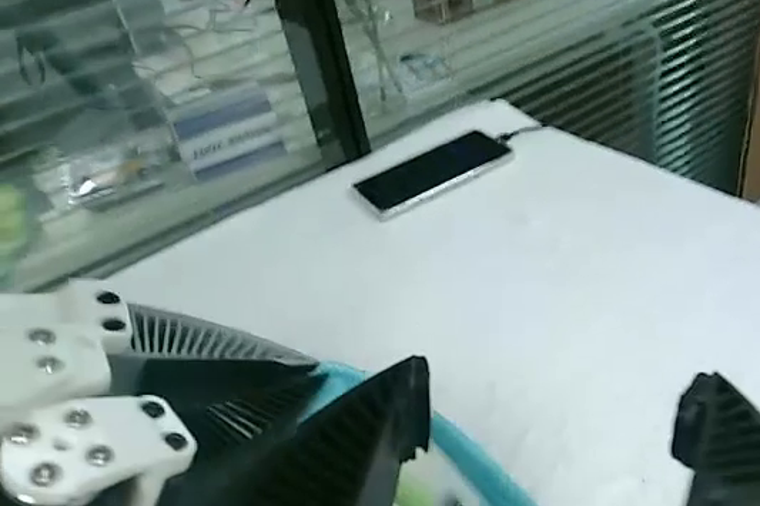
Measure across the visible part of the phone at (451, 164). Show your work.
True span ≈ 15.4 cm
Edge pixels: (368, 202), (500, 142)
Span in the image = √((500 - 368)² + (202 - 142)²) = 145 px
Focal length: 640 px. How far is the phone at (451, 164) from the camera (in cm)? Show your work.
Depth = focal length × true span / span in the image = 640 × 15.4 / 145 = 68.0 cm
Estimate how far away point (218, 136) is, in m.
0.697
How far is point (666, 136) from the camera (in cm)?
104.0
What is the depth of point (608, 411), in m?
0.422
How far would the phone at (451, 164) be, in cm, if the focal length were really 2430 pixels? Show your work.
Depth = focal length × true span / span in the image = 2430 × 15.4 / 145 = 258.1 cm
